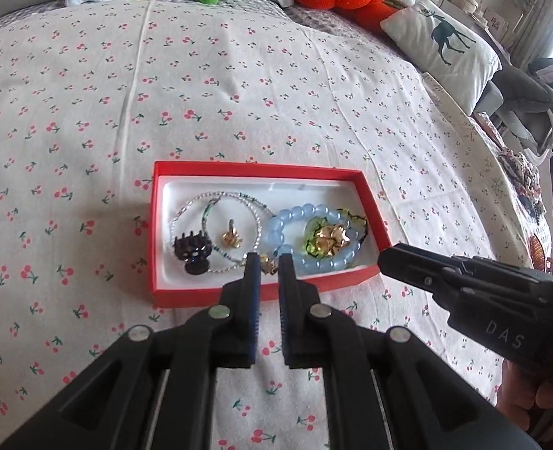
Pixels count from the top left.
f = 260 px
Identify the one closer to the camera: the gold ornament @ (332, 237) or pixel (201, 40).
the gold ornament @ (332, 237)
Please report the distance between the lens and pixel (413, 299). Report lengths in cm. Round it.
Its depth is about 25 cm.
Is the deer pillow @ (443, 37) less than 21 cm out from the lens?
no
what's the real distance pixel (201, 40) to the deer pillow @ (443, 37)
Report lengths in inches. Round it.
About 29 in apart.
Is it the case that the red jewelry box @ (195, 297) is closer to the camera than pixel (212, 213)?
yes
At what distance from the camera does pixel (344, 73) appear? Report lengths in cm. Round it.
39 cm from the camera.
